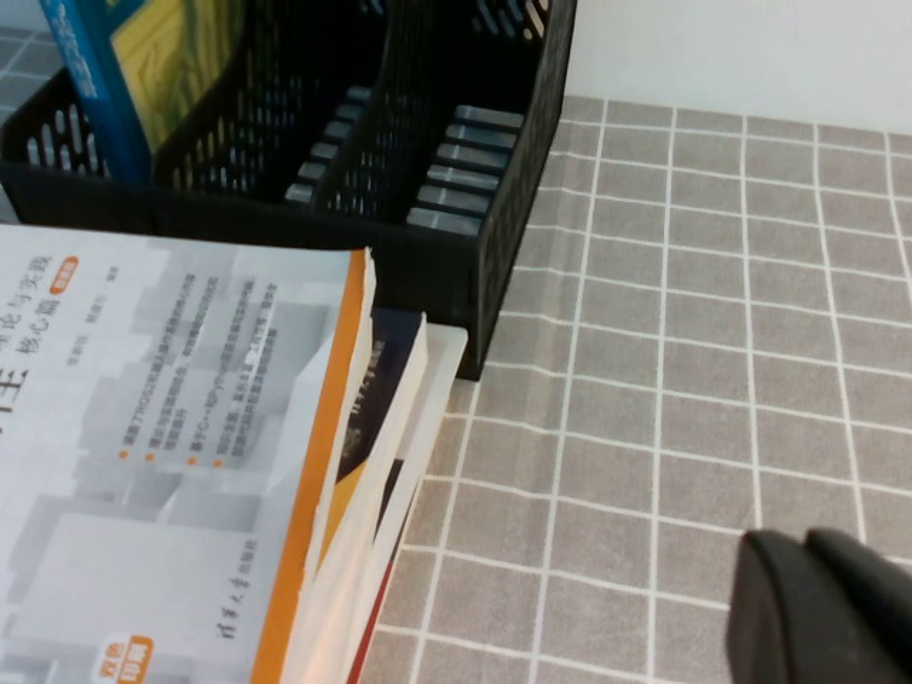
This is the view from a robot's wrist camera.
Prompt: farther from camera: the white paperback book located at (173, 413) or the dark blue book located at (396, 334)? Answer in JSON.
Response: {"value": "dark blue book"}

